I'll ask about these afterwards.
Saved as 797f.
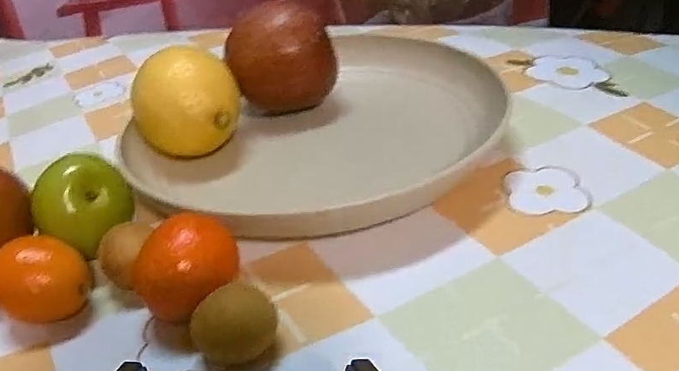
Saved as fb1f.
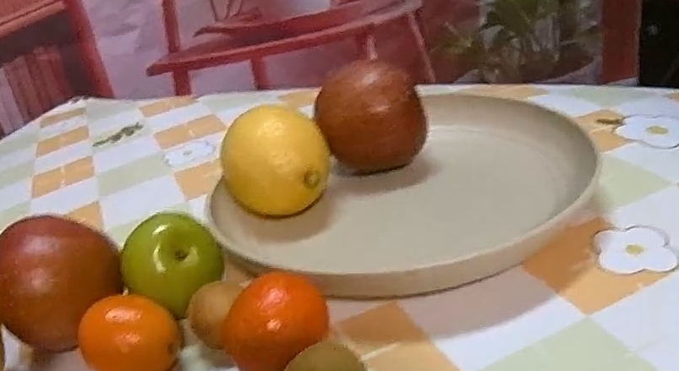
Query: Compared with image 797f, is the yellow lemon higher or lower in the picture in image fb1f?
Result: lower
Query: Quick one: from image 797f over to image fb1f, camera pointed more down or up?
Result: up
